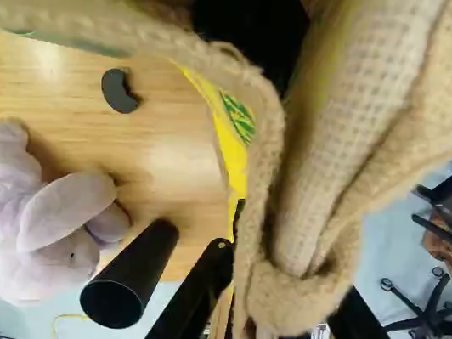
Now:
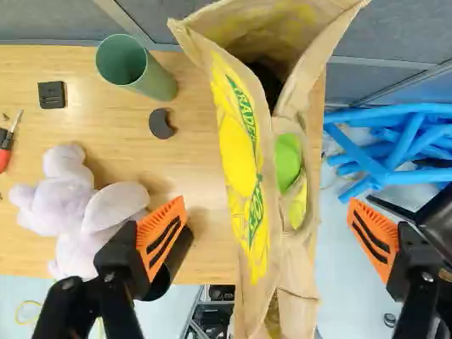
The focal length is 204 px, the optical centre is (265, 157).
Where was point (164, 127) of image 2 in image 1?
[124, 97]
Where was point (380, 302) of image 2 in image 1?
[377, 268]
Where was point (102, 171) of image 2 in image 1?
[51, 157]
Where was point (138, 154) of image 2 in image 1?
[94, 133]
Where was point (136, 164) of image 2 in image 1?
[94, 147]
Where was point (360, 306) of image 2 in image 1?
[358, 272]
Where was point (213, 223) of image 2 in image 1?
[201, 217]
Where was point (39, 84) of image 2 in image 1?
out of view
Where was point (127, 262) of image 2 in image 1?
on the gripper
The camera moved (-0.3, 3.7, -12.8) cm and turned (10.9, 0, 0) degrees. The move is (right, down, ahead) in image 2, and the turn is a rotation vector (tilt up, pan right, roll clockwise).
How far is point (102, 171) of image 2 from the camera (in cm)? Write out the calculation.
In image 1: (51, 157)
Lens distortion: too large to triangulate
Depth: about 51.5 cm
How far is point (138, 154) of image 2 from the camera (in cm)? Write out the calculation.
In image 1: (94, 133)
Lens distortion: small
Without the rotation = (94, 133) rotated by (-10.9, 0, 0) degrees = (95, 172)
Parallax in x = 95 - 138 = -43 px
Pixels from centre = 95 - 265 = -170 px
Depth = (focal length * move right - pixels from centre * move ahead) / parallax = (204 * (-0.3) - (-170) * (-12.8)) / (-43) = (-61.2 - 2176) / (-43) = -2237.2 / (-43) = 52.0 cm
